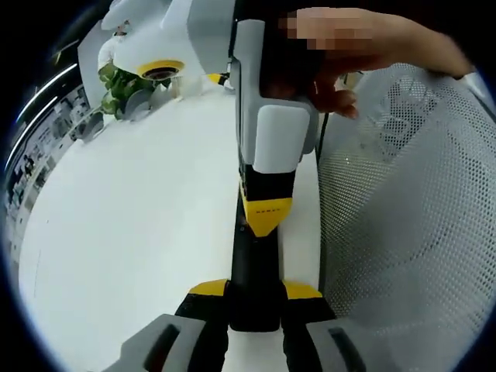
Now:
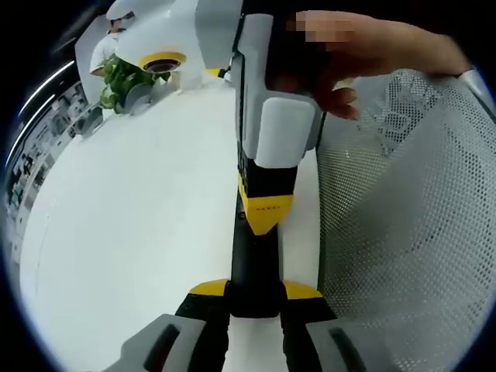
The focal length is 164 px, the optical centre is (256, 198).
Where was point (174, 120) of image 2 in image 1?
[175, 126]
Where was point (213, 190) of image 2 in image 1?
[213, 196]
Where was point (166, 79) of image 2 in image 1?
[166, 85]
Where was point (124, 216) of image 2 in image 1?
[124, 222]
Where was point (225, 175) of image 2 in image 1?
[225, 181]
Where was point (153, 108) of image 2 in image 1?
[154, 115]
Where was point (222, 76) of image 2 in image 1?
[222, 83]
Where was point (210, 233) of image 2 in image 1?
[210, 240]
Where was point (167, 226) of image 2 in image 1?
[166, 233]
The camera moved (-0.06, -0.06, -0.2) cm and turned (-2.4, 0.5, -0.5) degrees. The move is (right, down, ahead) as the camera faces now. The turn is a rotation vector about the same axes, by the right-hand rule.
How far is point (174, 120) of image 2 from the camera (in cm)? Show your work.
In image 1: (175, 126)
Lens distortion: too large to triangulate
Estimated depth ≈ 27.6 cm
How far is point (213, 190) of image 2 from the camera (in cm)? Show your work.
In image 1: (213, 196)
Lens distortion: small
Without the rotation = (213, 196) rotated by (2.4, -0.5, 0.5) degrees = (211, 189)
Shift in x = 211 - 213 = -2 px, too small to triangulate
Estimated depth ≈ 17.4 cm
